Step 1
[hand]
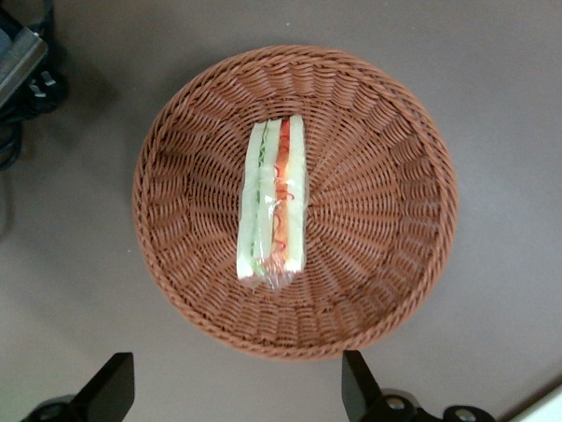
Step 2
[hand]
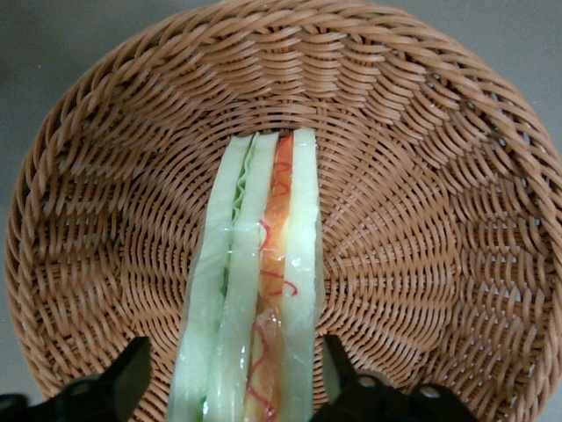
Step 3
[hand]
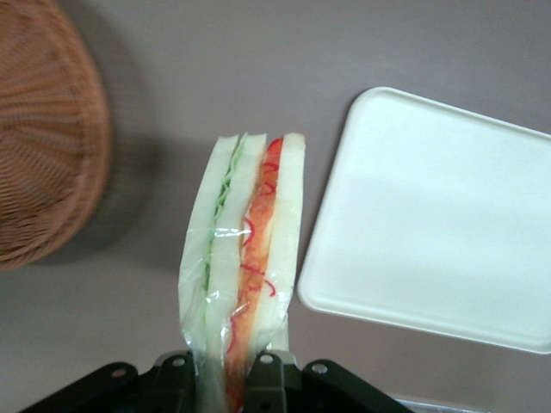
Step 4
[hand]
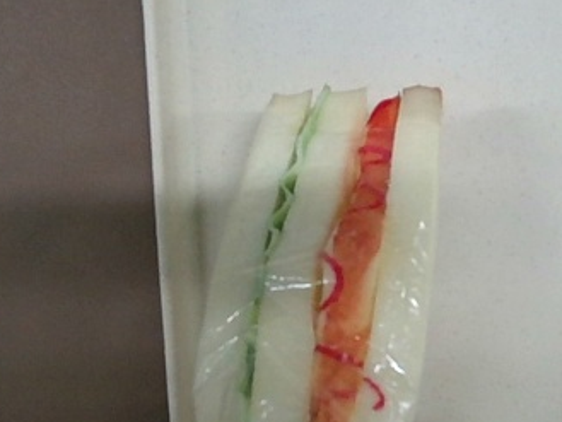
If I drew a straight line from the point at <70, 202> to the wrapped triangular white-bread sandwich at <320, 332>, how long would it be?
5.2in
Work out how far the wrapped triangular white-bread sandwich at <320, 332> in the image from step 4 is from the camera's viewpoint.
5.3in
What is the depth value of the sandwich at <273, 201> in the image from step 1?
11.0in
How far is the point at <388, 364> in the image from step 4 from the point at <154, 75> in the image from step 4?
5.3in
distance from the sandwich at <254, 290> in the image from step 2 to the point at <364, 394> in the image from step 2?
2.0in
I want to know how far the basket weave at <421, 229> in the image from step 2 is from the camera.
7.9in
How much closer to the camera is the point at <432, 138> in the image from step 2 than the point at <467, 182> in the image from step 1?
7.0in
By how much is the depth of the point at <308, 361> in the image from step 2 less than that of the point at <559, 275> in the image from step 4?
3.8in
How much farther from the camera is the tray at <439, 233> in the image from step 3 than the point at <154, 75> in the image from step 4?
6.9in
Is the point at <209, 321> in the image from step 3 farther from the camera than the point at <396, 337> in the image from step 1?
No
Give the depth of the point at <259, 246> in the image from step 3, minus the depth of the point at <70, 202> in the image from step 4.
-3.9in
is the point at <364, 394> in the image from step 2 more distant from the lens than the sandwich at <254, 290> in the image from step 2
No
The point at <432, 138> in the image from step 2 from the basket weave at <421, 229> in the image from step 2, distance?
2.1in
